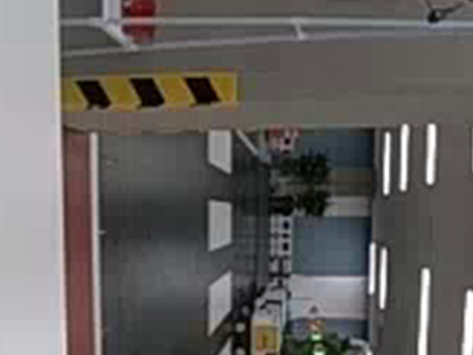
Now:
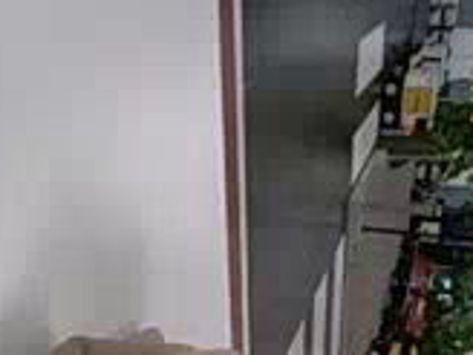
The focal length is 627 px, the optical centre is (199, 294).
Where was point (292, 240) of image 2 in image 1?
out of view
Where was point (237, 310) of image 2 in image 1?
out of view
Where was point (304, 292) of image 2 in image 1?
out of view
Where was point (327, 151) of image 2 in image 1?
out of view
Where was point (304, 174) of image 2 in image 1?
out of view
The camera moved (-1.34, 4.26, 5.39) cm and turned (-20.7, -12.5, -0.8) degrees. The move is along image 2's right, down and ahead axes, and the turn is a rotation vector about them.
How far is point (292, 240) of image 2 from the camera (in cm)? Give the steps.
In image 1: out of view, so can't triangulate
Depth: about 457.5 cm
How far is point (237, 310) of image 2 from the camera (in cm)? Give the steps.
In image 1: out of view, so can't triangulate
Depth: about 350.8 cm
